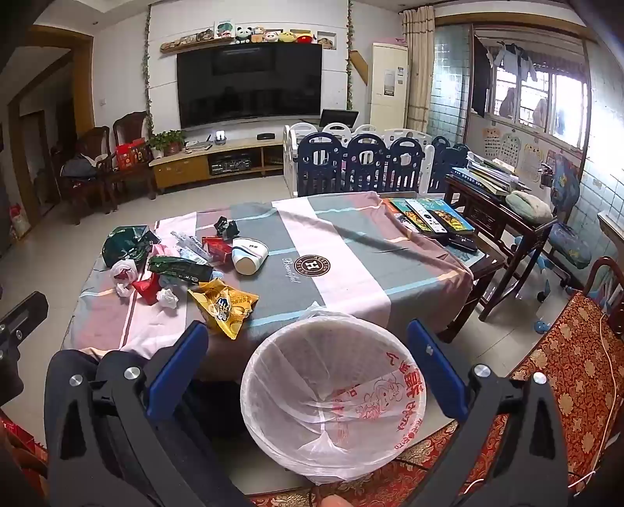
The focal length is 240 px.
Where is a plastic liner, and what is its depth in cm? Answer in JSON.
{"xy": [332, 390], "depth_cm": 47.3}
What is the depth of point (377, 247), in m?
0.608
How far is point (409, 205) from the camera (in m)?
0.752
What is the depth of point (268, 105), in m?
2.349
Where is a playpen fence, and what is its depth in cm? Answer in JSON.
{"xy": [362, 164], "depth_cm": 175.2}
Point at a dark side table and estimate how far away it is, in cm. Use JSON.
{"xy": [503, 210], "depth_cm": 72.1}
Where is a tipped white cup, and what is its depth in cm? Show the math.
Position in the image: (249, 254)
Edges: (231, 256), (268, 256)
Apparent size = 268 - 231 = 37 px
Real size: about 8.5 cm
Depth = focal length * real size / apparent size = 240 * 8.5 / 37 = 55.1 cm
